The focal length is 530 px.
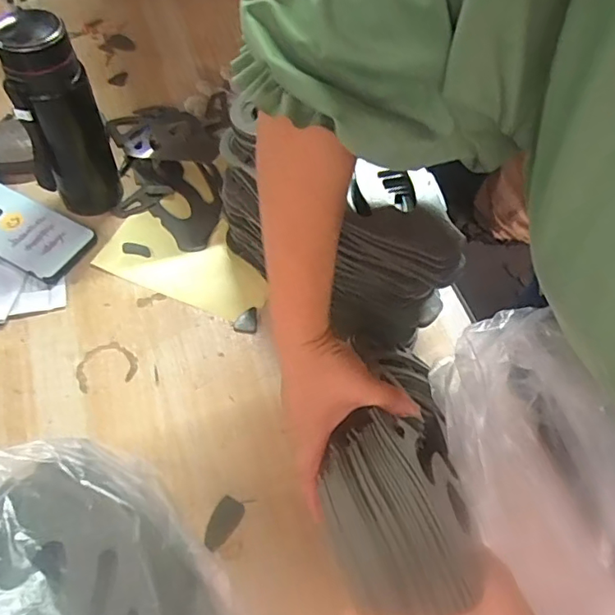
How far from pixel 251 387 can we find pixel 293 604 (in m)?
0.19

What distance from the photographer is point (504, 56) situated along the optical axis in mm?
244

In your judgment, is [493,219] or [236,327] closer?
[236,327]

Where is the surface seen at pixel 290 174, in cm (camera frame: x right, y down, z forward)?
(-1.2, -8.8, 34.5)

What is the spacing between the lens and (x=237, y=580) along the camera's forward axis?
0.45 metres

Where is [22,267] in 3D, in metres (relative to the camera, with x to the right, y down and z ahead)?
(-0.320, -0.045, 0.589)

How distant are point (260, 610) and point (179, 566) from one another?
121mm

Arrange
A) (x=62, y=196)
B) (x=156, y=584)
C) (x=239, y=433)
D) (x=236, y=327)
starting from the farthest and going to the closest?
(x=62, y=196) > (x=236, y=327) > (x=239, y=433) > (x=156, y=584)

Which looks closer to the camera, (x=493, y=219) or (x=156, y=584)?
(x=156, y=584)

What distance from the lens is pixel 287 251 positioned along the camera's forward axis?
1.227 ft

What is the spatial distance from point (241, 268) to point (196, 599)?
0.34 m

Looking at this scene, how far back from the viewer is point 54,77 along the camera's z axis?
48.9 cm

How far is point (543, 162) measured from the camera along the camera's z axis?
272mm

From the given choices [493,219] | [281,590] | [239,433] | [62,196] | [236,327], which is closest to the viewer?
[281,590]

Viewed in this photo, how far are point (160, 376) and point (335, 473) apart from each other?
0.739ft

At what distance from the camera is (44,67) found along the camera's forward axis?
18.73 inches

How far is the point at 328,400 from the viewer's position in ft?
1.31

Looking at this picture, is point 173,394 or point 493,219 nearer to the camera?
point 173,394

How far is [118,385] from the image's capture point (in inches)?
21.09

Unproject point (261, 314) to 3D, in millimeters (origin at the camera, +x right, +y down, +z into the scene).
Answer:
(-51, 8, 582)

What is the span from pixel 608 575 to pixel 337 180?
1.202ft

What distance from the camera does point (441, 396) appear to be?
1.565 ft

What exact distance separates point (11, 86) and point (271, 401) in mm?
389
